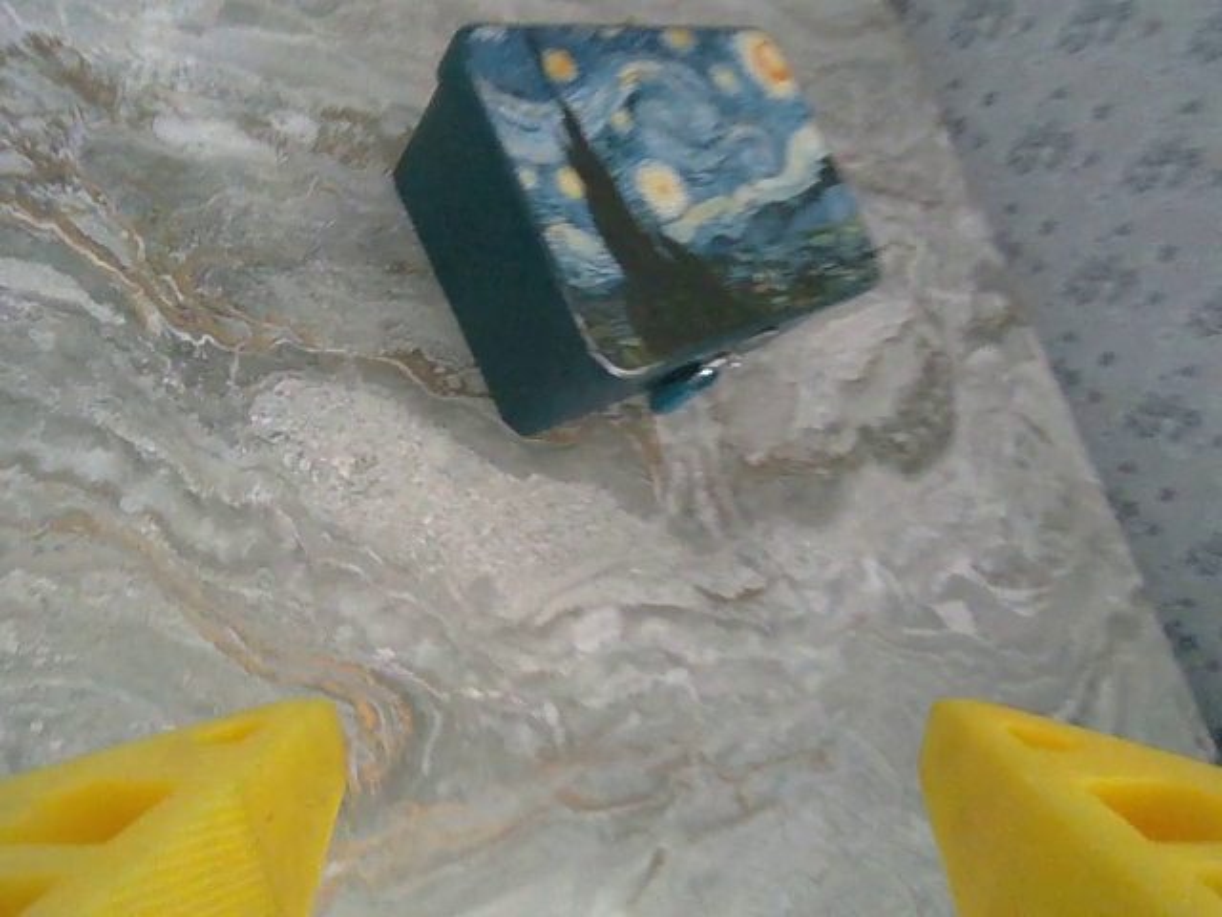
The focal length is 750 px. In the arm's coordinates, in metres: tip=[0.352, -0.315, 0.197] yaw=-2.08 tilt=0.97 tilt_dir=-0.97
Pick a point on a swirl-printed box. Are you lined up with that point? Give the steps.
Swirl-printed box: at (631, 205)
Going straight down, the gripper lands at: (324, 751)
Offset right in the picture ≈ 0.060 m
Offset up in the picture ≈ 0.179 m
Picture right, in the arm's axes = (cos(yaw), sin(yaw)) = (cos(-2.08), sin(-2.08)) = (-0.487, -0.873)
Picture up, in the arm's axes = (-sin(yaw), cos(yaw)) = (0.873, -0.487)
Move = offset right * picture right + offset up * picture up = 0.060 * (-0.487, -0.873) + 0.179 * (0.873, -0.487) = (0.127, -0.140) m
Target = tip + move = (0.352, -0.315) + (0.127, -0.140) = (0.479, -0.455) m
Distance to move = sqrt(0.127^2 + (-0.140)^2) = 0.189 m
Lined up (within 0.02 m)? 0.189 >= 0.02, so no
